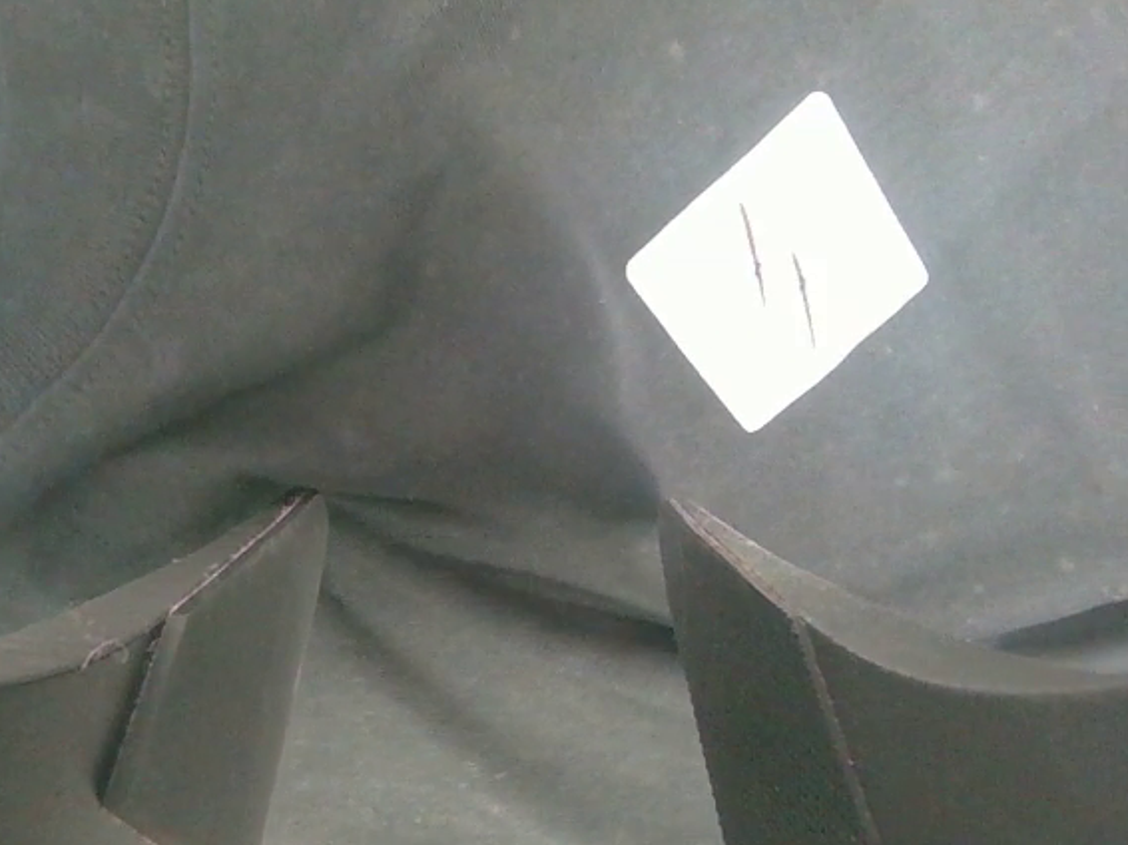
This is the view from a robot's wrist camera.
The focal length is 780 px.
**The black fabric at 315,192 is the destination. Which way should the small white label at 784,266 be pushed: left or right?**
left

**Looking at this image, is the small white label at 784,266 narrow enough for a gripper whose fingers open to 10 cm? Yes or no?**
yes

